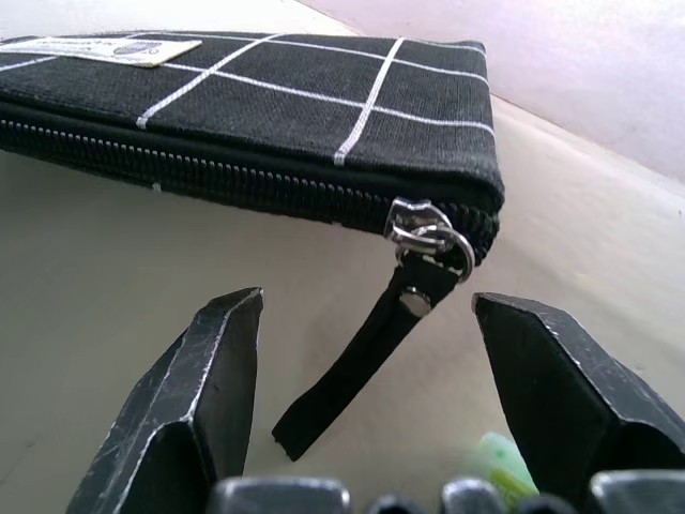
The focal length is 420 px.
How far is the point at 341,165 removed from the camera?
88 mm

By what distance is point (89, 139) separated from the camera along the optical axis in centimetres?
9.7

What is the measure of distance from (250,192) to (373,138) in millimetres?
32

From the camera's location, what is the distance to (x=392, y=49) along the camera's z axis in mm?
180

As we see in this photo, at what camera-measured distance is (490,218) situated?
84 mm

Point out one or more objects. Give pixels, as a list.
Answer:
- black zipper pull strap (358, 359)

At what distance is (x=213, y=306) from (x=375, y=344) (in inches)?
1.38

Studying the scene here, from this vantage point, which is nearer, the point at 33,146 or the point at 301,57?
the point at 33,146

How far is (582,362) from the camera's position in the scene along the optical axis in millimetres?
66

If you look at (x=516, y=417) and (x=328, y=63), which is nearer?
(x=516, y=417)

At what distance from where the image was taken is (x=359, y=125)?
10.8 cm

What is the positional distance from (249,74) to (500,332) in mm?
105

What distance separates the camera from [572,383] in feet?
0.212

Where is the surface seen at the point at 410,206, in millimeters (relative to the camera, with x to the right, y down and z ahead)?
(15, -10, 85)

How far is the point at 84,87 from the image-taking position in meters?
0.112

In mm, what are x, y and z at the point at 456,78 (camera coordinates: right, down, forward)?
(45, -67, 158)

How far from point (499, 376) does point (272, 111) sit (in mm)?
84
